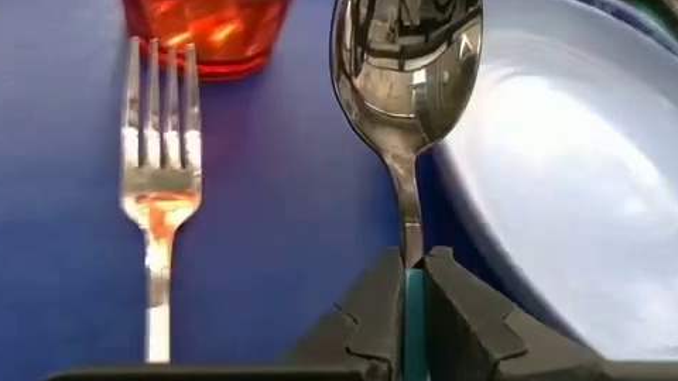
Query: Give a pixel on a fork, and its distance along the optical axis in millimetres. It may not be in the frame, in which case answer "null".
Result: x=158, y=198, 152 millimeters
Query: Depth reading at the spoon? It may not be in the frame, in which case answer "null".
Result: 106 millimeters.
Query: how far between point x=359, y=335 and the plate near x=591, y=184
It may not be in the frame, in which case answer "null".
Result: 203 millimeters.
